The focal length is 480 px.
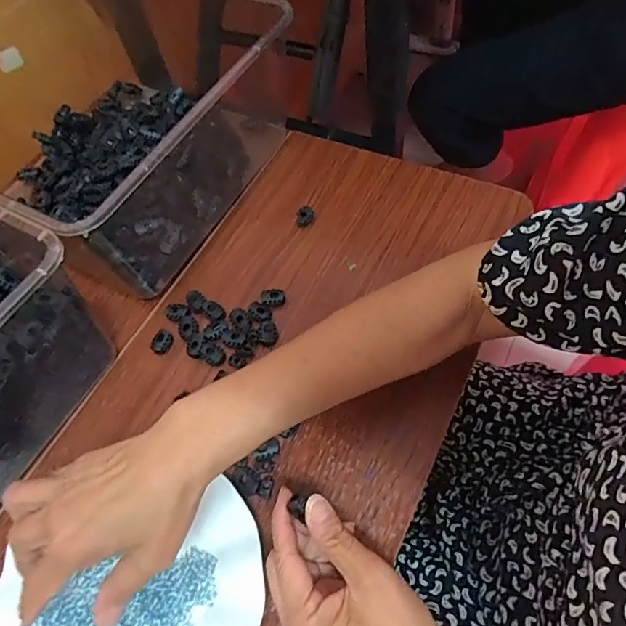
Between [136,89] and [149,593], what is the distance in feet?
1.844

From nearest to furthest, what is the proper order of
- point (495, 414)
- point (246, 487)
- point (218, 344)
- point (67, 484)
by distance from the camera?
point (67, 484)
point (246, 487)
point (218, 344)
point (495, 414)

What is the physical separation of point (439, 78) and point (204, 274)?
430mm

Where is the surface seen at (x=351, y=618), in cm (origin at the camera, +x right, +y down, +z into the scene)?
(2.2, 17.2, 27.1)

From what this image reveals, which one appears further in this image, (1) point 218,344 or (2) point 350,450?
(1) point 218,344

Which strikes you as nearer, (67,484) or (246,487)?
(67,484)

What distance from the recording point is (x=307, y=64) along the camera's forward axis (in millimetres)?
566

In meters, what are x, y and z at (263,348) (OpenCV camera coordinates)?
(-0.043, 0.032, 0.425)

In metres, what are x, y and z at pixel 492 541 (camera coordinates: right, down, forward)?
(0.163, 0.207, 0.435)

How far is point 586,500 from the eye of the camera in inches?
9.95

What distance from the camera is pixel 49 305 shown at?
0.375 m

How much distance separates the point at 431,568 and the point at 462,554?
3.2cm

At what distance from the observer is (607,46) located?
0.547 metres

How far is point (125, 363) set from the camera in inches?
17.27

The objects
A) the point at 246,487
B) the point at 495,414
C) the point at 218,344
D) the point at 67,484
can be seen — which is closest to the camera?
the point at 67,484

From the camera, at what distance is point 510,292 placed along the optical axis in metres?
0.279

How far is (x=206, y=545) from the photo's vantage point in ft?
1.143

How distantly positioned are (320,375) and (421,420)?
0.123 metres

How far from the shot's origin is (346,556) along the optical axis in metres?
0.287

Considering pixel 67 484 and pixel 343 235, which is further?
pixel 343 235

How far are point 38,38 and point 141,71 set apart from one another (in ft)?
0.430

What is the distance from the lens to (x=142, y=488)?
0.279 metres

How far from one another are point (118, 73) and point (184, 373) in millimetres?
483
